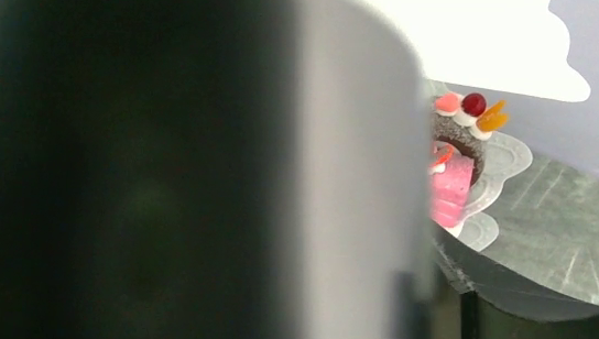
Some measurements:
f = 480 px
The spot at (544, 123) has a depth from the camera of 479 mm.
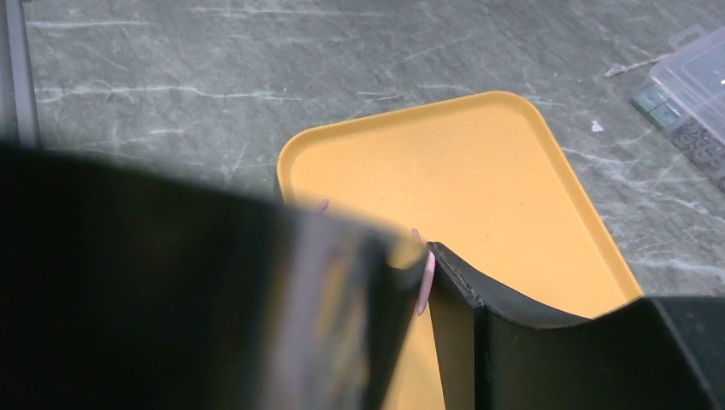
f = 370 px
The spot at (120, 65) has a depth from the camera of 322 mm.
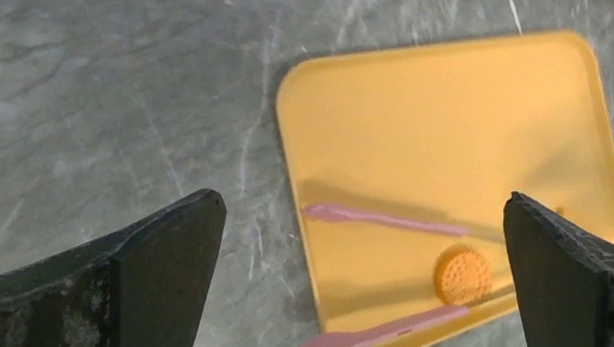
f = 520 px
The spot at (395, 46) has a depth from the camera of 394 mm.
